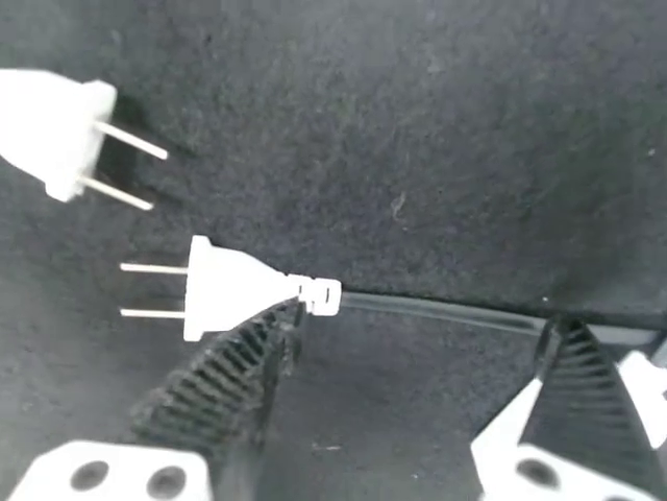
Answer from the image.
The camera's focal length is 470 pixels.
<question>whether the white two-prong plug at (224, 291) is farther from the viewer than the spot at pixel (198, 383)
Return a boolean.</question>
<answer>True</answer>
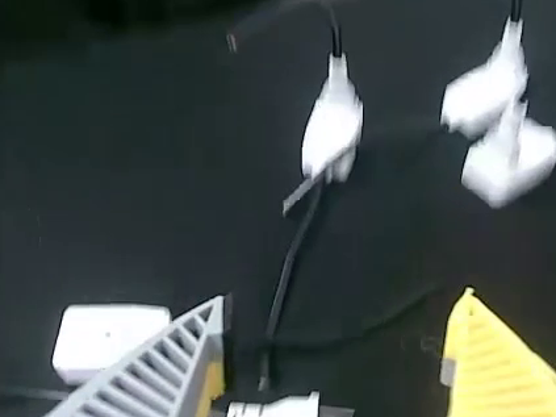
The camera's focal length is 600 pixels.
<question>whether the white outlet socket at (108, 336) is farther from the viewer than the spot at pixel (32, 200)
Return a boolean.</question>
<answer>False</answer>
